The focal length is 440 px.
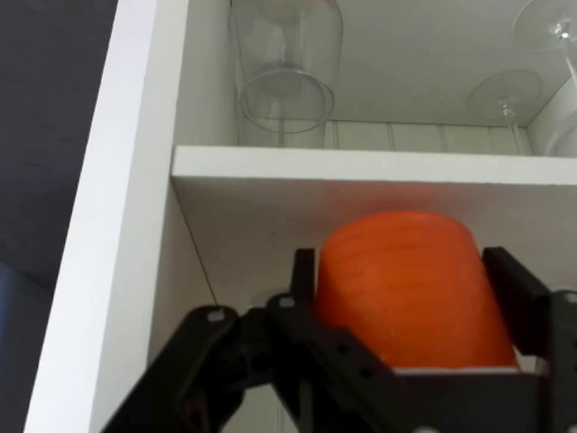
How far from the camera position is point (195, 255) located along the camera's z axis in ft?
0.636

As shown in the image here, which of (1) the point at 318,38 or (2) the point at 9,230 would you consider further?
(2) the point at 9,230

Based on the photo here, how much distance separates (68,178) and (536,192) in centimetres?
312.4

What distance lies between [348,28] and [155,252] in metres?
0.328

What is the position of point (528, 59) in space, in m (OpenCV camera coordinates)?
(0.236, -0.154, 0.419)

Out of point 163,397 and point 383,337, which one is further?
point 383,337

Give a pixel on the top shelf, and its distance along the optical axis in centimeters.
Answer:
(424, 168), 15.1 centimeters

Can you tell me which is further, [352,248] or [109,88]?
[109,88]

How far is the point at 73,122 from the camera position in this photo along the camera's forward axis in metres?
2.381

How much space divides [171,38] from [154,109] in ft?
0.115

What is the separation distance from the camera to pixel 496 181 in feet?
0.492

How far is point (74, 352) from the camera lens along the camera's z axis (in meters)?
0.425

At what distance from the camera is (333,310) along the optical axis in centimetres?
13.7

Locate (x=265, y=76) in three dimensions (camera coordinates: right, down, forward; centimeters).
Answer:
(-1.6, -10.1, 32.0)

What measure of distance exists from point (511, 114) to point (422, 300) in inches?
16.61

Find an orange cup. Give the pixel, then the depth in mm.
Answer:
(411, 294), 127 mm

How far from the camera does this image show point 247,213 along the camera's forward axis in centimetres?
16.8

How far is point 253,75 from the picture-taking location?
13.12 inches

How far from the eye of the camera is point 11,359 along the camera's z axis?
14.144 ft
